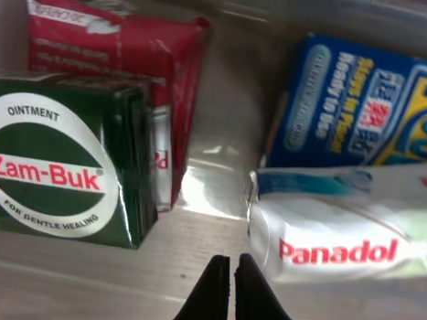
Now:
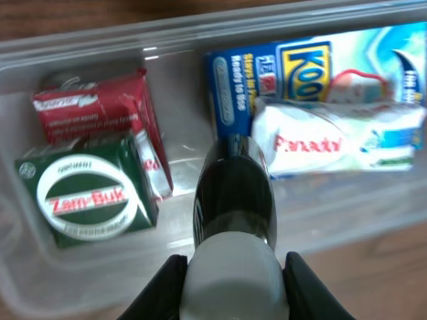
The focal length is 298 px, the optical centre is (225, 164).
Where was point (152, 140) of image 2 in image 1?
[174, 126]
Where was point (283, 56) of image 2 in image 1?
[418, 84]
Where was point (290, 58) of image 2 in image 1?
[426, 91]
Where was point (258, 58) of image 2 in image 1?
[378, 72]
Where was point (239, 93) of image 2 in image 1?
[326, 112]
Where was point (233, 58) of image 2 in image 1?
[343, 56]
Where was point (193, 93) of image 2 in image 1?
[259, 85]
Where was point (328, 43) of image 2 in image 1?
out of view
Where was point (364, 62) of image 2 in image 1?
out of view
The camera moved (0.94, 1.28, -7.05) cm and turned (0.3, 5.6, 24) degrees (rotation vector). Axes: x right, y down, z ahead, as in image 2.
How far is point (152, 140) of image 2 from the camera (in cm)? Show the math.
In image 1: (174, 126)
Lens distortion: small
With the camera's turn undone = (174, 126) rotated by (-0.3, -5.6, -24) degrees = (133, 157)
Parallax in x = 133 - 152 = -19 px
Pixels from centre = 133 - 225 = -92 px
Depth = (focal length * move right - pixels from centre * move ahead) / parallax = (298 * 0.94 - (-92) * (-7.05)) / (-19) = (280.12 - 648.6) / (-19) = -368.48 / (-19) = 19.4 cm
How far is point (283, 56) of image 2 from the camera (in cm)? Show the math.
In image 1: (418, 84)
Lens distortion: small
With the camera's turn undone = (418, 84) rotated by (-0.3, -5.6, -24) degrees = (334, 27)
Parallax in x = 334 - 283 = 51 px
Pixels from centre = 334 - 225 = 109 px
Depth = (focal length * move right - pixels from centre * move ahead) / parallax = (298 * 0.94 - 109 * (-7.05)) / 51 = (280.12 - (-768.45)) / 51 = 1048.57 / 51 = 20.6 cm
